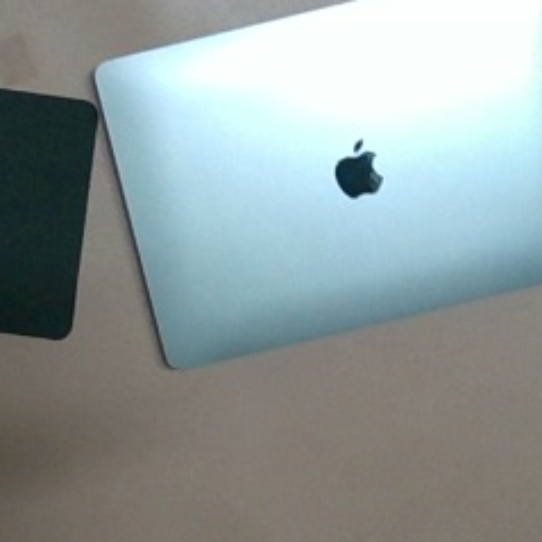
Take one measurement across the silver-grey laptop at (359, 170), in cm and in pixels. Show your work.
Real span ≈ 20.9 cm
Edges: (320, 9), (394, 315)
Apparent span = √((394 − 320)² + (315 − 9)²) = 315 px
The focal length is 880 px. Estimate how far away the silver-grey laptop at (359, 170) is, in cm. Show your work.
Depth = focal length × real span / apparent span = 880 × 20.9 / 315 = 58.4 cm
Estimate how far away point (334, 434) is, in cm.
61.5
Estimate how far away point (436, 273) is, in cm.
59.3
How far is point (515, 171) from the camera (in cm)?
58.3
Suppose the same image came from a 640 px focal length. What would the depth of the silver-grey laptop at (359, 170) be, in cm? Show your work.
Depth = focal length × real span / apparent span = 640 × 20.9 / 315 = 42.5 cm
